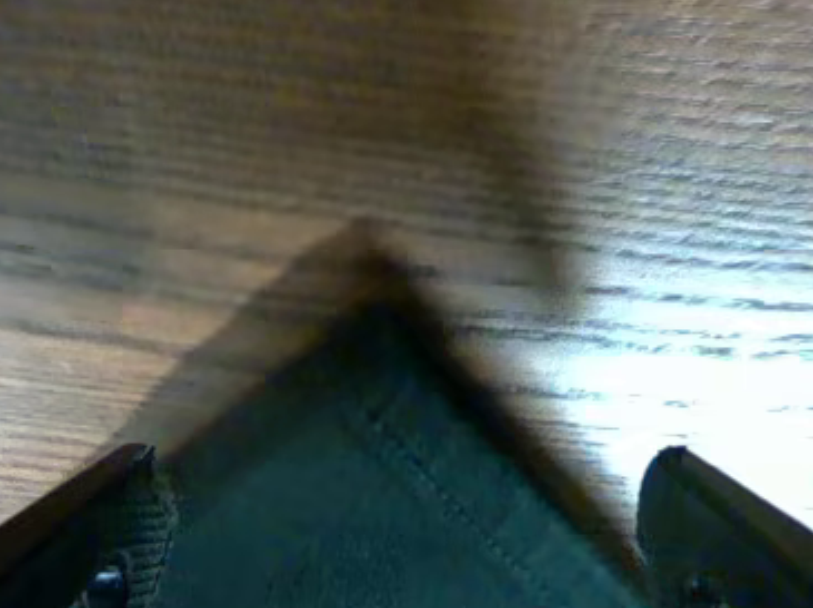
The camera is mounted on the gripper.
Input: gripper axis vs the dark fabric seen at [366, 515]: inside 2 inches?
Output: yes
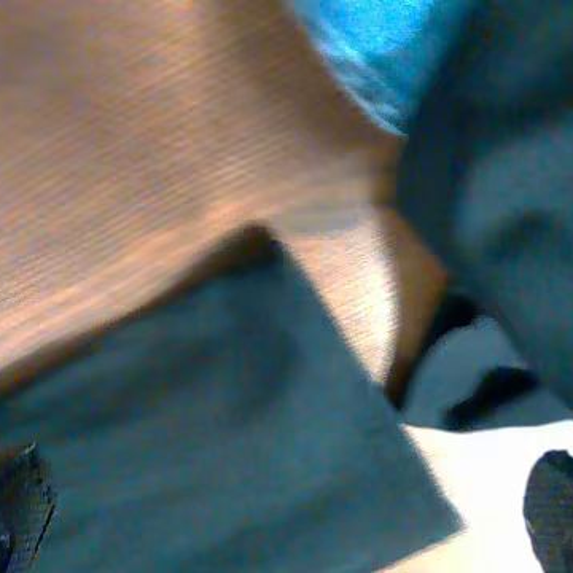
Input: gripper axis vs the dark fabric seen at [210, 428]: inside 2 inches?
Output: no
